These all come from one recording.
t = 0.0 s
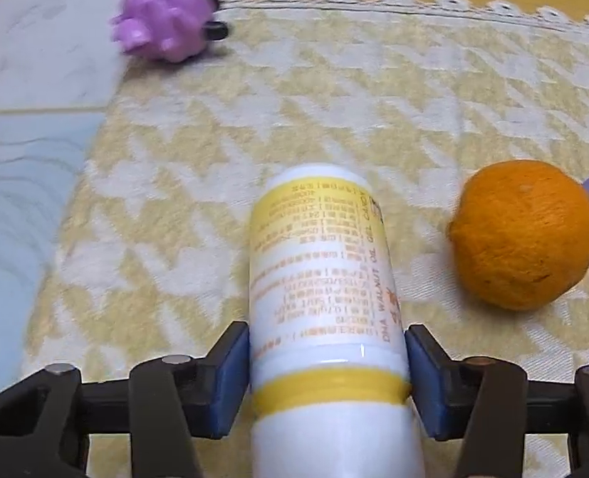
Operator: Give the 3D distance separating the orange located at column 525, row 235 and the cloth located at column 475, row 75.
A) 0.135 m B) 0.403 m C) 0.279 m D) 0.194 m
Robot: A
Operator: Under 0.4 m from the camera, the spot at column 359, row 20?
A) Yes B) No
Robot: A
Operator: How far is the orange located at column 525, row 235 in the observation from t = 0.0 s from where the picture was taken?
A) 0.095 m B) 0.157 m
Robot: B
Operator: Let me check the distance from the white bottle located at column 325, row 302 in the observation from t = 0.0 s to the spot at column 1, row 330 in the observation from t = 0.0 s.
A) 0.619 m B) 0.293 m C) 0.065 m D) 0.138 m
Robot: D
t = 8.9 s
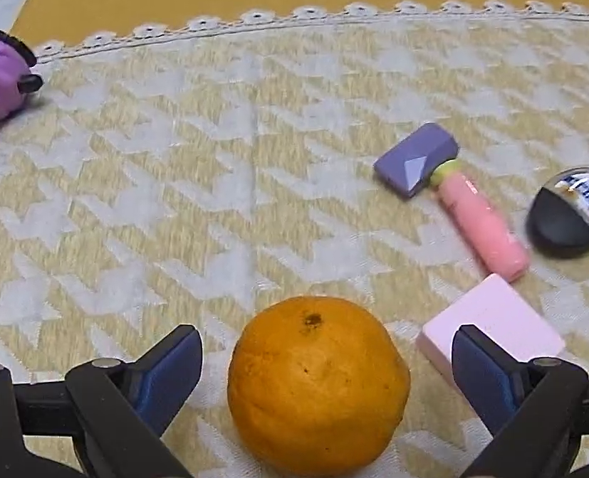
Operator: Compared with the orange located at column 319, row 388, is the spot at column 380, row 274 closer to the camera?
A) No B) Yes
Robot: A
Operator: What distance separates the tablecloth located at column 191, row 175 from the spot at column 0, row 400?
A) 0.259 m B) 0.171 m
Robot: B
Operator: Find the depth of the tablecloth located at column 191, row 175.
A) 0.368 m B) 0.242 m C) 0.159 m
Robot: B
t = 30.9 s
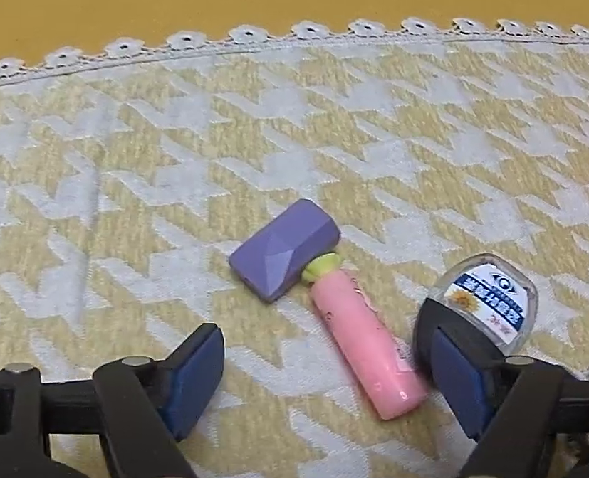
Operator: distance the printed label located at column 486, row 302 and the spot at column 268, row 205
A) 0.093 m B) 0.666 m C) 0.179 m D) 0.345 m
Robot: A
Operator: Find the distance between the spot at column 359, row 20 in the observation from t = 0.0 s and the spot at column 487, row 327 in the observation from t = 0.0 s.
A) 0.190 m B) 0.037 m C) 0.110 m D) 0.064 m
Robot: A
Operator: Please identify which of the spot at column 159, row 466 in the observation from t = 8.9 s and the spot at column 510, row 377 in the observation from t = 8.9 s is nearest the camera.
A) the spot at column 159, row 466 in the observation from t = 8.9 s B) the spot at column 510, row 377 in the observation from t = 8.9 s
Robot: A
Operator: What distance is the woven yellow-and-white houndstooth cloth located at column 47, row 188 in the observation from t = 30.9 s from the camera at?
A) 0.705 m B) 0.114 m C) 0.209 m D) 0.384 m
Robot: C
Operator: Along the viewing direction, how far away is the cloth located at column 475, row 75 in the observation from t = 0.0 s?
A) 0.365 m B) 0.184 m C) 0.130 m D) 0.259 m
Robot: D
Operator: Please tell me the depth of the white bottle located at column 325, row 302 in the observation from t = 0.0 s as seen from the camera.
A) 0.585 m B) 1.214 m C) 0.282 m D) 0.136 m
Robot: D
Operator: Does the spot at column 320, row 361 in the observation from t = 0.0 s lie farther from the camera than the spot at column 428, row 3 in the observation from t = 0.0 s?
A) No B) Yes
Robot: A
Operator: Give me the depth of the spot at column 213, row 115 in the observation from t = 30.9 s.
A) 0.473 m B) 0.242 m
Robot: B
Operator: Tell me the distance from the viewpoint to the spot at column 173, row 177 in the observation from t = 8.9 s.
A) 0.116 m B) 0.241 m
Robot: B
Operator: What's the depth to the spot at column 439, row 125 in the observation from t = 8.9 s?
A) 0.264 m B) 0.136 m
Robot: A
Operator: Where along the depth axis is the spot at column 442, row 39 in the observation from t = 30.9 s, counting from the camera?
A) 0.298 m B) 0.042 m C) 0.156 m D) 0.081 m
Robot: A
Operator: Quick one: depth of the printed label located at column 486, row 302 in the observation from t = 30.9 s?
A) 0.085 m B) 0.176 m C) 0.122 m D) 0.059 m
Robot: B
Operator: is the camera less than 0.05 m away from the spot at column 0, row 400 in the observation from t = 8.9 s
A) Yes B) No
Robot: B
